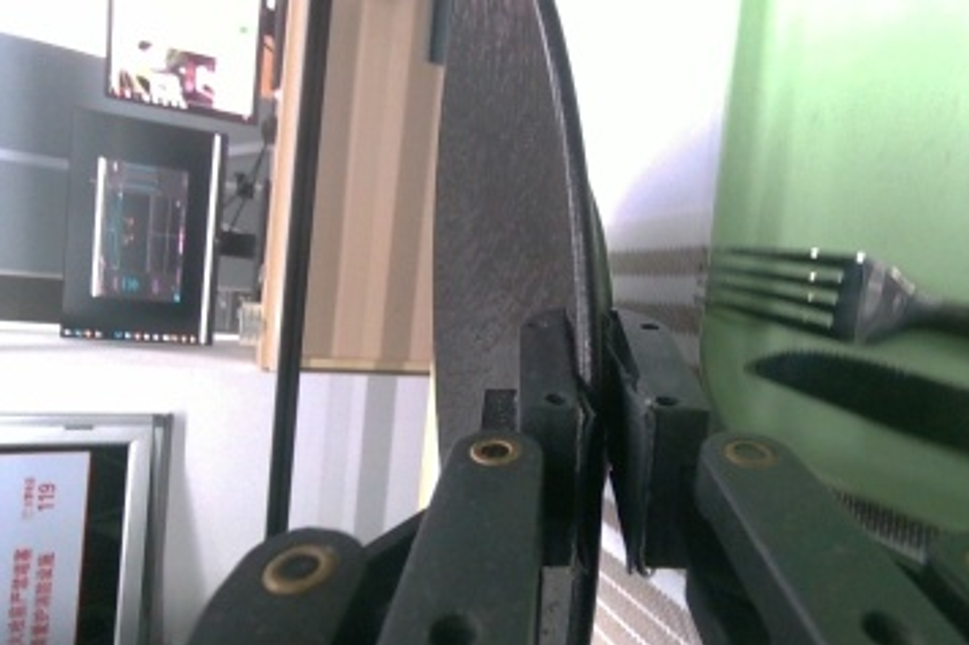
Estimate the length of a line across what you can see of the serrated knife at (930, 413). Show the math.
Real span ≈ 1.5 cm
Endpoints: (923, 440), (940, 382)
Span in pixels = sqrt((940 - 923)^2 + (440 - 382)^2) = 60 px
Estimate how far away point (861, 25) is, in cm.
16.8
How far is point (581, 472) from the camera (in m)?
0.082
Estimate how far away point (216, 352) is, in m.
1.512
